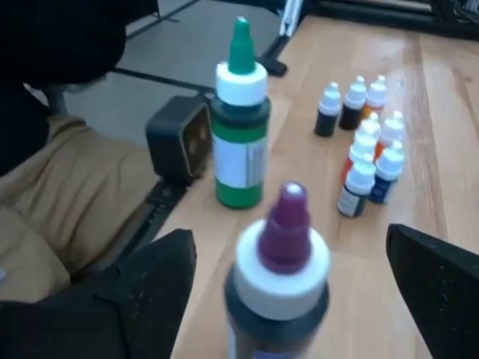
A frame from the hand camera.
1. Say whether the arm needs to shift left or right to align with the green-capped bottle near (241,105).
Left
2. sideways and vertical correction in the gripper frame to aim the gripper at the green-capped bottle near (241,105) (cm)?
Left: 2.2 centimetres, up: 3.3 centimetres
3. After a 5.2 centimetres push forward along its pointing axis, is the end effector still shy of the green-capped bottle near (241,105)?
Yes
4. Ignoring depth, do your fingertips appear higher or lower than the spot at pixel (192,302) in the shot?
Higher
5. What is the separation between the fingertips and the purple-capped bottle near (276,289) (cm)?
2.6 centimetres
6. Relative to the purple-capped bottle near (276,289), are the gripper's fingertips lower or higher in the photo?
Higher
